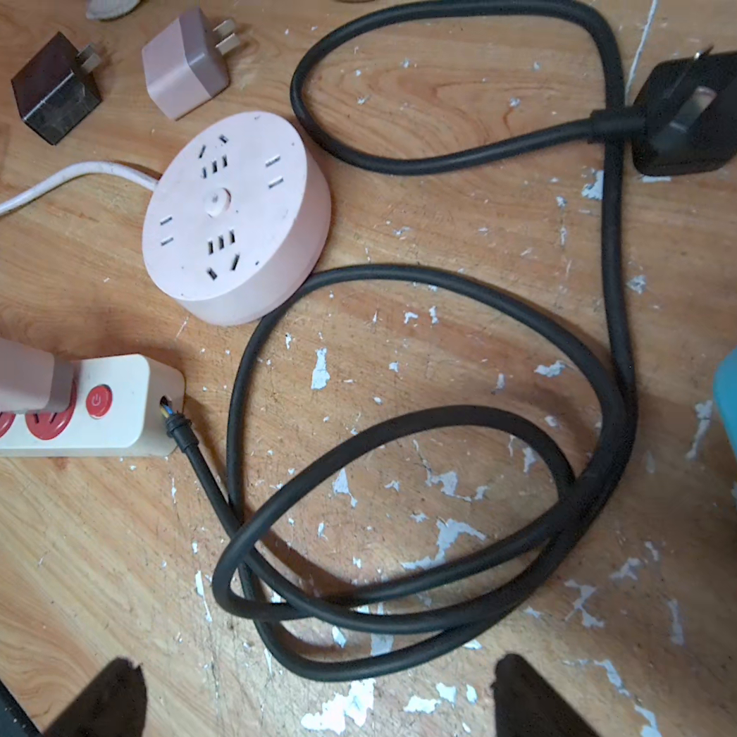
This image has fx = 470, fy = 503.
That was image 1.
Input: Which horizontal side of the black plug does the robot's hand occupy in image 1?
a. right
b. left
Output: b. left
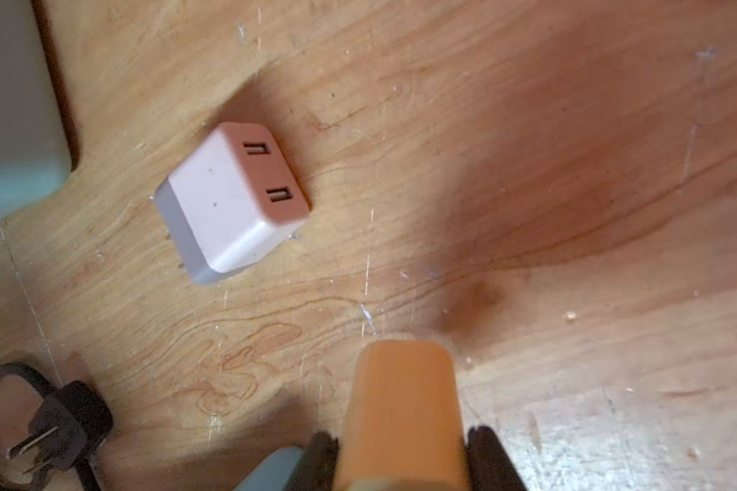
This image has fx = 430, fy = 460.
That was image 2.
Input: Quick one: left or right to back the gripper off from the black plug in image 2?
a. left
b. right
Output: b. right
